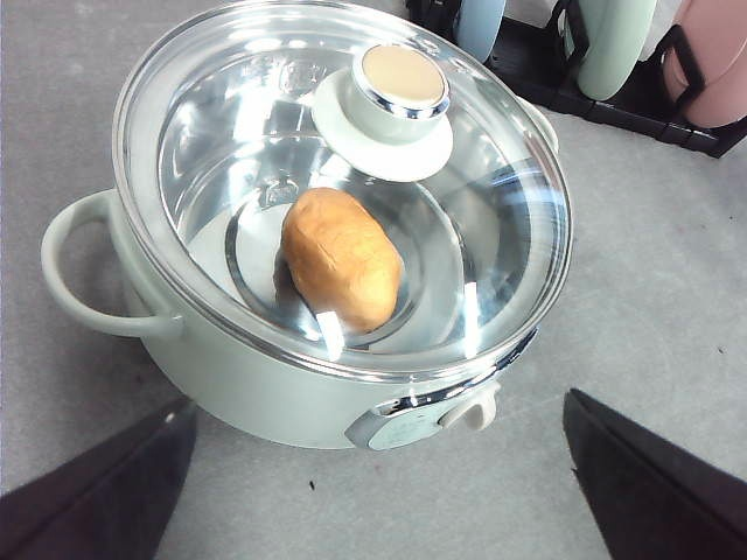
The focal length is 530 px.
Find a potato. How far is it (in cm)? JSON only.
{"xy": [341, 258], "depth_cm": 29.3}
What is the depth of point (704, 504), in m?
0.078
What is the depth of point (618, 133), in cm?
62.0
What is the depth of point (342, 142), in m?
0.239
